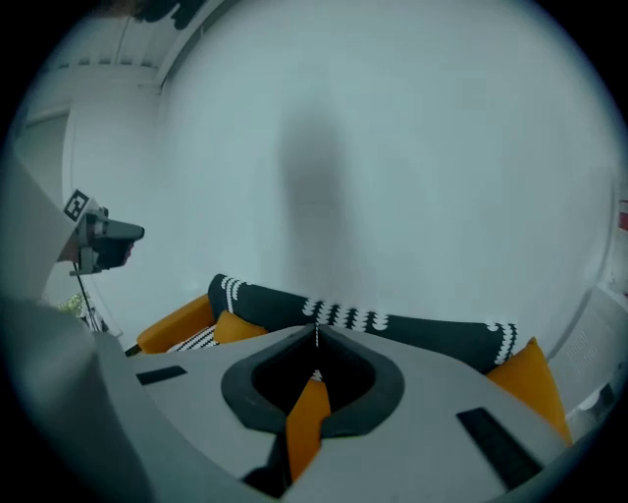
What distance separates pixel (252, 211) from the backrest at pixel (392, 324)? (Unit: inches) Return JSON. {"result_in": 26.9}
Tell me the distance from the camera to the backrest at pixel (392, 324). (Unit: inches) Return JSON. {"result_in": 16.8}
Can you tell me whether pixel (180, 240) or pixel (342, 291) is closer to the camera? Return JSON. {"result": "pixel (342, 291)"}
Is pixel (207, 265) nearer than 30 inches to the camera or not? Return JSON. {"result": false}
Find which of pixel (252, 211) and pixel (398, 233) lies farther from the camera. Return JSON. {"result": "pixel (252, 211)"}
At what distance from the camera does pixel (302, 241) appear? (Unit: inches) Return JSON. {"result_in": 20.8}
